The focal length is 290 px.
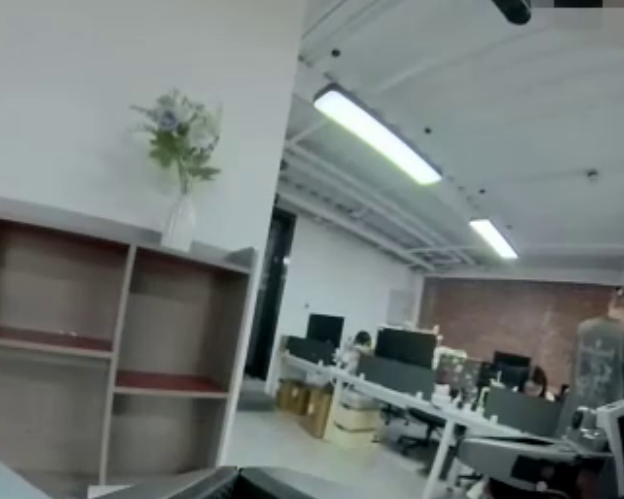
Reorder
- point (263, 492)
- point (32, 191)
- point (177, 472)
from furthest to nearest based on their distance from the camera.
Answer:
point (177, 472), point (32, 191), point (263, 492)

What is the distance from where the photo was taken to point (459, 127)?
2.335m

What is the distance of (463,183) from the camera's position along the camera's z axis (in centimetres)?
307.3

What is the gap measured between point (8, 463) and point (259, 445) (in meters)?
2.224

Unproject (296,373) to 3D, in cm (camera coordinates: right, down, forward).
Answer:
(-15.2, 159.0, 359.2)

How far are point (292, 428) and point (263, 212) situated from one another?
2.721m

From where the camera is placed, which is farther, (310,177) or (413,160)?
(310,177)

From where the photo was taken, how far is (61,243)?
48.0 centimetres

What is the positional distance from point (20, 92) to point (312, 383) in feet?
12.118

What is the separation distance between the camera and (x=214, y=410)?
58.1 cm

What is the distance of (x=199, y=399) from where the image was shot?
0.629 meters

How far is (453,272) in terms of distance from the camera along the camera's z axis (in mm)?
4780

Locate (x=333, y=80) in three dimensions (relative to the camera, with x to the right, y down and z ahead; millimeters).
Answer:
(192, -1214, 2129)

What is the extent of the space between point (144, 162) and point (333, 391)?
2949 millimetres

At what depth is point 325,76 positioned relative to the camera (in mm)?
2102

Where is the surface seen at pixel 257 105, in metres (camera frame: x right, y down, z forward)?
(-0.139, -0.421, 0.844)

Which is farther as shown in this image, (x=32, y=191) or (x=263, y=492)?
(x=32, y=191)

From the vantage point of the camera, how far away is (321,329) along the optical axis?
10.972 ft

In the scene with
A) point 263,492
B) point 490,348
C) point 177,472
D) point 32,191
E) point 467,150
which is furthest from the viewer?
point 490,348

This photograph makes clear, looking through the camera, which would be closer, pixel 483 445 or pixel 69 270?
pixel 483 445

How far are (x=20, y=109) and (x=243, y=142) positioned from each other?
55.4 centimetres

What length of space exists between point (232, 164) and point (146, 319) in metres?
0.456

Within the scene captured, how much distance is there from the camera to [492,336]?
409.9 centimetres
